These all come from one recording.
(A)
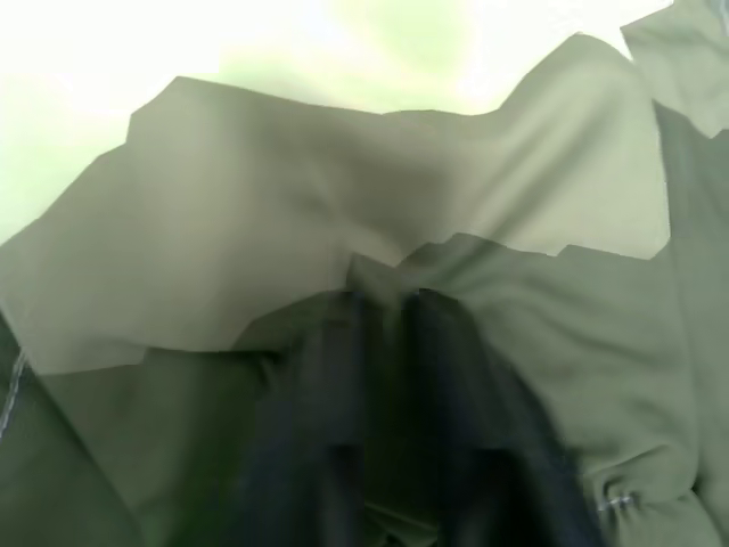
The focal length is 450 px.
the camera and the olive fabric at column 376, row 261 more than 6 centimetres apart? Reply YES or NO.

YES.

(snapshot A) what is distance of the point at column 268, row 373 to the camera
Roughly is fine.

Roughly 9 centimetres.

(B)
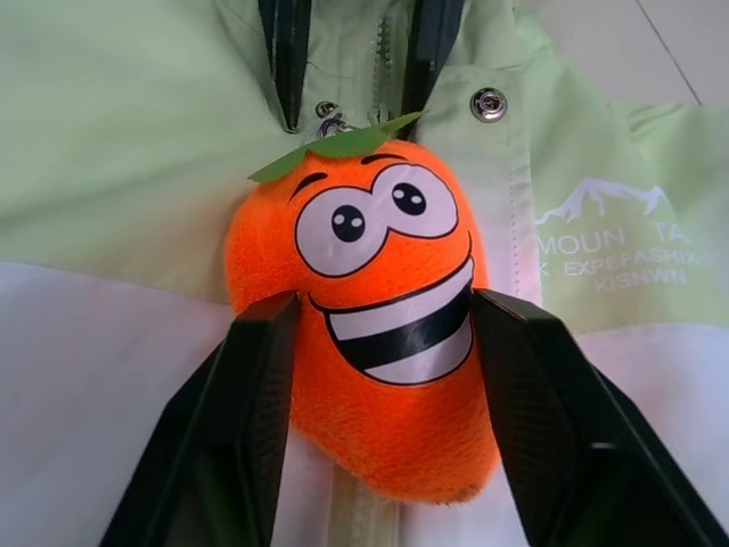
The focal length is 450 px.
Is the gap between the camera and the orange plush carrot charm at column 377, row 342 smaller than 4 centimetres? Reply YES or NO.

NO.

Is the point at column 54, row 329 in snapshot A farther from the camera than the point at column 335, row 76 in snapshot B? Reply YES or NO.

NO.

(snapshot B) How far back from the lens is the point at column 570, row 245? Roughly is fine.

Roughly 13 centimetres.

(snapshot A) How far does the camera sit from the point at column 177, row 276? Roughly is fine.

Roughly 9 centimetres.

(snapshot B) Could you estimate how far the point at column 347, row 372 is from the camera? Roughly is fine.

Roughly 9 centimetres.

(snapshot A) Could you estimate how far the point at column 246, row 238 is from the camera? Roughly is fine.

Roughly 9 centimetres.

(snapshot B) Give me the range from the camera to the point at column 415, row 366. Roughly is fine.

Roughly 9 centimetres.

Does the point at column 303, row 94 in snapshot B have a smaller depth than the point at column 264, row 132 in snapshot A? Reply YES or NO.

NO.

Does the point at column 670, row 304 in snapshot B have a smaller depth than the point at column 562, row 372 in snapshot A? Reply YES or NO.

NO.

